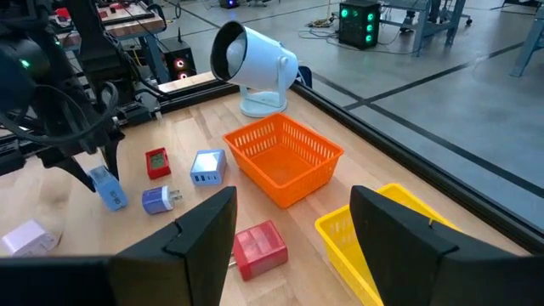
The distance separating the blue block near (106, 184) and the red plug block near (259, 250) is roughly 23.2 cm.
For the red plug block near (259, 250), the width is 5.4 cm.
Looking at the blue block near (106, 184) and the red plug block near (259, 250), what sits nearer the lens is the red plug block.
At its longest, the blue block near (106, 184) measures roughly 6.7 cm.
